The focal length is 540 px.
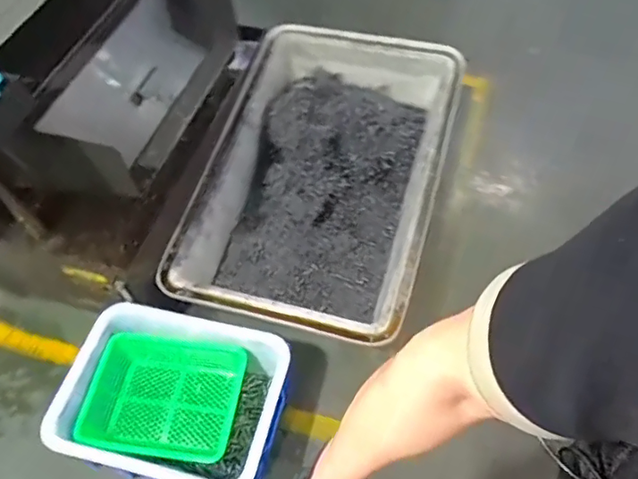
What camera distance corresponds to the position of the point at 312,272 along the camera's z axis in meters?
1.557

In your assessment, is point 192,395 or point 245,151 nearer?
point 192,395

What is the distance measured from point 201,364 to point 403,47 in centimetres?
109.7

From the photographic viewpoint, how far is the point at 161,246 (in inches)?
54.32

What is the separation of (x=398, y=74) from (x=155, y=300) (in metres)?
1.023

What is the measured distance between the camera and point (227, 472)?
3.986 feet

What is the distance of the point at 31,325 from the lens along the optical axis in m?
1.553

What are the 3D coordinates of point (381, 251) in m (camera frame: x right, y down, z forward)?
(0.177, 0.034, 1.546)

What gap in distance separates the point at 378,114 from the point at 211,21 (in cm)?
51.6

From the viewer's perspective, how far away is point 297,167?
1.612 m

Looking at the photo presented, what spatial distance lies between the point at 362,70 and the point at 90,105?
87.0 cm

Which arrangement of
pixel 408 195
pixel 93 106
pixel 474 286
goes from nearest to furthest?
1. pixel 93 106
2. pixel 408 195
3. pixel 474 286

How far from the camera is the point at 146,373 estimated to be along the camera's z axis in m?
1.347

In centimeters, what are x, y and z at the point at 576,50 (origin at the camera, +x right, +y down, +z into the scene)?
(61.1, -44.8, 128.9)

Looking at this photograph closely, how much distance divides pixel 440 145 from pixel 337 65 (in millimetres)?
495

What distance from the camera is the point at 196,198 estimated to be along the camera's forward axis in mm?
1465

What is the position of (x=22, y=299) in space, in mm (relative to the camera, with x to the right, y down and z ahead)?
(-854, 174, 1566)

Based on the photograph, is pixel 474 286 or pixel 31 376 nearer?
pixel 31 376

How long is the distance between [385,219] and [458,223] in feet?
1.328

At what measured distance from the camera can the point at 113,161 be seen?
109.4 centimetres

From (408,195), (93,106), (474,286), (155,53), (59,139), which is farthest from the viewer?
(474,286)

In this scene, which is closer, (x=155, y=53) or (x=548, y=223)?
(x=155, y=53)

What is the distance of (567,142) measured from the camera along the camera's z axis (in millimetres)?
1739
